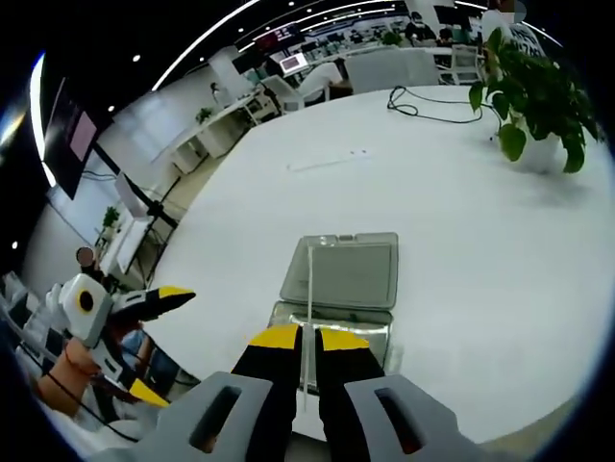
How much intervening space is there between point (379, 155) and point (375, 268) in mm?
310

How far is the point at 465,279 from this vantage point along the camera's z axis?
21.7 centimetres

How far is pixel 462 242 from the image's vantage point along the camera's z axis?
248 millimetres

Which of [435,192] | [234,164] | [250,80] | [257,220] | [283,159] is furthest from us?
[250,80]

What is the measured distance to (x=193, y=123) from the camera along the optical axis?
4229mm

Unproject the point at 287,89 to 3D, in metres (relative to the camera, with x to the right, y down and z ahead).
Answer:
(-0.184, -1.335, 1.517)

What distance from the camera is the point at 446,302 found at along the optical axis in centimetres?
21.5

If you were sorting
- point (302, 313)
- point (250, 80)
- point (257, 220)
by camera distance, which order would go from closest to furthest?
1. point (302, 313)
2. point (257, 220)
3. point (250, 80)

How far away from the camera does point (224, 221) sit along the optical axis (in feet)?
1.814

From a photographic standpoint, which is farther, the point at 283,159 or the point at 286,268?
the point at 283,159

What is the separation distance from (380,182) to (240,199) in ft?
1.324

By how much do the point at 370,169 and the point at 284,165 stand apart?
0.283 meters

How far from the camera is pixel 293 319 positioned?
0.947 feet

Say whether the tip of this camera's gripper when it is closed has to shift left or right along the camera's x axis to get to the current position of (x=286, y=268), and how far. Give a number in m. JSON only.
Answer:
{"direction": "left", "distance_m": 0.042}

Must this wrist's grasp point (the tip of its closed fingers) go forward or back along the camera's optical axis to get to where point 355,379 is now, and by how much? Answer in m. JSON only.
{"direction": "back", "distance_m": 0.067}

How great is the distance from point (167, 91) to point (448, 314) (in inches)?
250.78

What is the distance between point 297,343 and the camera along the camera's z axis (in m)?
0.084

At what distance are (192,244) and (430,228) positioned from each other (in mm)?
627

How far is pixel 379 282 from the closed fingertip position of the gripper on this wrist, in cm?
15.6

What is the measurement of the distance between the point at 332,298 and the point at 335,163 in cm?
36.0

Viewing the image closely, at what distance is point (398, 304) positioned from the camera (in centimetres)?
24.6

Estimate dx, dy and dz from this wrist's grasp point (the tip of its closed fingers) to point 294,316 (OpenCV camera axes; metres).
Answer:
(-0.024, 0.060, 0.164)

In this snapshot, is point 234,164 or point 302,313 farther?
point 234,164

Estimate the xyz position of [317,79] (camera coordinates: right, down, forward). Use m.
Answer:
(0.096, -1.532, 1.568)

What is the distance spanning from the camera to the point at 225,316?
1.160 ft

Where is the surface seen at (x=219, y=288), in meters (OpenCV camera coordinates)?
(-0.193, 0.115, 0.404)
